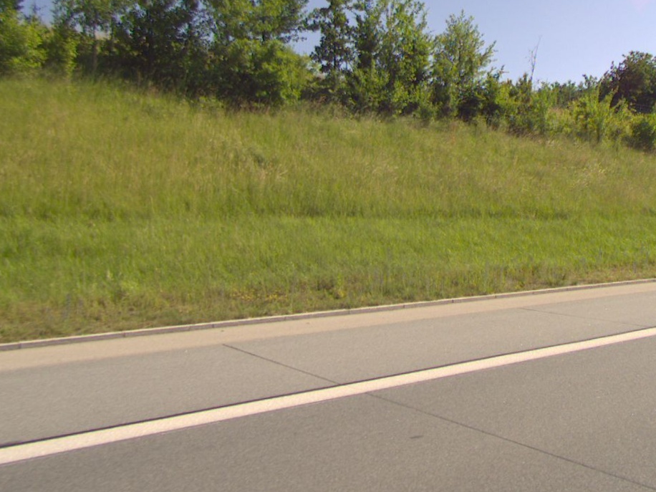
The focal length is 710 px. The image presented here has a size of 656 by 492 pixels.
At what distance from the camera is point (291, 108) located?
21.5 metres

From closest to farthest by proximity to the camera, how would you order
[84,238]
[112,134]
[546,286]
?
1. [84,238]
2. [546,286]
3. [112,134]

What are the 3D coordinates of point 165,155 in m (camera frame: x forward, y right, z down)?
(15.69, -3.44, -1.90)

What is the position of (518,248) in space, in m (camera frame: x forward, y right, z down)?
(16.49, 4.53, 0.06)

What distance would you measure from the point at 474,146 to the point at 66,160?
43.8 ft

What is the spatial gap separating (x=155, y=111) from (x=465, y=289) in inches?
373

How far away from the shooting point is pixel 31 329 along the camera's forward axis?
360 inches

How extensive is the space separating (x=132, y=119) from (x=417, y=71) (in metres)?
11.7

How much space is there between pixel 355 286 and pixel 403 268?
1.38 meters

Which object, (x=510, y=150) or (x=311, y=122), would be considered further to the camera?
(x=510, y=150)

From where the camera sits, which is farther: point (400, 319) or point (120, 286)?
point (120, 286)

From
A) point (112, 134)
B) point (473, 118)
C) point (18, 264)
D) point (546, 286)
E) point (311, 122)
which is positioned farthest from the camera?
point (473, 118)

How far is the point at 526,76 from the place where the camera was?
31.2 meters

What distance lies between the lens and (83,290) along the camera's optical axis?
10.5 meters

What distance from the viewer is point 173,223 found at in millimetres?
13286

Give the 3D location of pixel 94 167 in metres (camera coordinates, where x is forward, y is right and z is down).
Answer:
(14.10, -4.38, -1.45)

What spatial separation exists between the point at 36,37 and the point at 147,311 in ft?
35.8

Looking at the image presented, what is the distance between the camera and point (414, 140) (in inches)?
852

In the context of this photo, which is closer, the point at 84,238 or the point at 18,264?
the point at 18,264

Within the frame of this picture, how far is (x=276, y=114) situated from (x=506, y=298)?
10.6m

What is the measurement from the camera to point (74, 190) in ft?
43.0

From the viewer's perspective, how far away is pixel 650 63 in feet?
223

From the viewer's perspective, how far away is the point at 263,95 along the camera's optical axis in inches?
820
